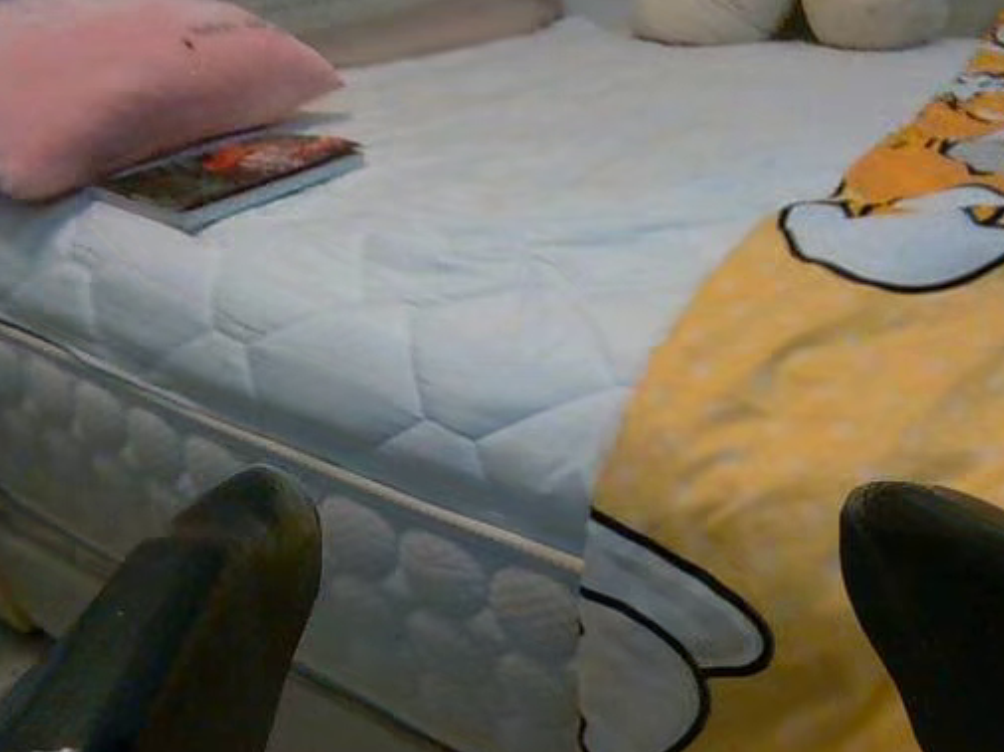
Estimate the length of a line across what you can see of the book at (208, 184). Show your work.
Real size: about 21.1 cm
Edges: (129, 210), (348, 139)
Apparent size = sqrt((348 - 129)^2 + (210 - 139)^2) = 230 px
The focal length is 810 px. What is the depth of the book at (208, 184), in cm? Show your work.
Distance = focal length * real size / apparent size = 810 * 21.1 / 230 = 74.3 cm
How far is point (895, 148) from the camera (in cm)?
69.3
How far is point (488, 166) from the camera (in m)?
0.728
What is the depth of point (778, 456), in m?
0.364
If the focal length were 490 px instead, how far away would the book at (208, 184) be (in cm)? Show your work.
Distance = focal length * real size / apparent size = 490 * 21.1 / 230 = 45.0 cm
